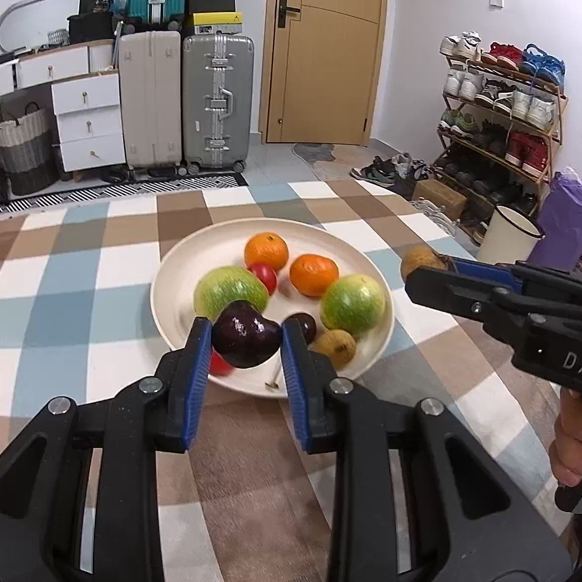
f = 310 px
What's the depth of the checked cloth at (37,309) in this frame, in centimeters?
22.9 cm
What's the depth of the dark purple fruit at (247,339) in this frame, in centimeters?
11.1 cm
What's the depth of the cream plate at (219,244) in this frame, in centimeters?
29.9 cm
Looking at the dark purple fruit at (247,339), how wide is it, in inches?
1.0 in
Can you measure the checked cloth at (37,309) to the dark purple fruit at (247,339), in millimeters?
226 mm
